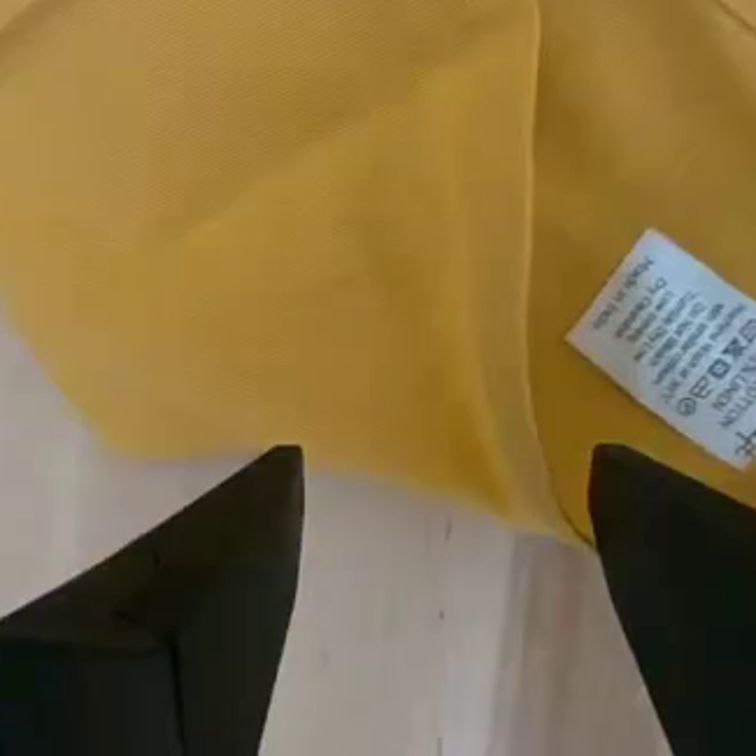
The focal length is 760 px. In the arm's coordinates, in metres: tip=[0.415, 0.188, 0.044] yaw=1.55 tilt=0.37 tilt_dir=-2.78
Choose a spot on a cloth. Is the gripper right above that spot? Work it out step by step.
Cloth: pixel (326, 138)
Spot straight below the gripper: (459, 435)
Error right in the picture ≈ -0.025 m
Error up in the picture ≈ 0.056 m
Picture right, in the arm's axes = (cos(yaw), sin(yaw)) = (cos(1.55), sin(1.55)) = (0.021, 1.000)
Picture up, in the arm's axes = (-sin(yaw), cos(yaw)) = (-1.000, 0.021)
Move = error right × picture right + error up × picture up = -0.025 × (0.021, 1.000) + 0.056 × (-1.000, 0.021) = (-0.057, -0.024) m
New position = tip + move = (0.415, 0.188) + (-0.057, -0.024) = (0.358, 0.164) m
Length of the move = √((-0.057)² + (-0.024)²) = 0.062 m
Lined up (within 0.02 m)? 0.062 ≥ 0.02, so no
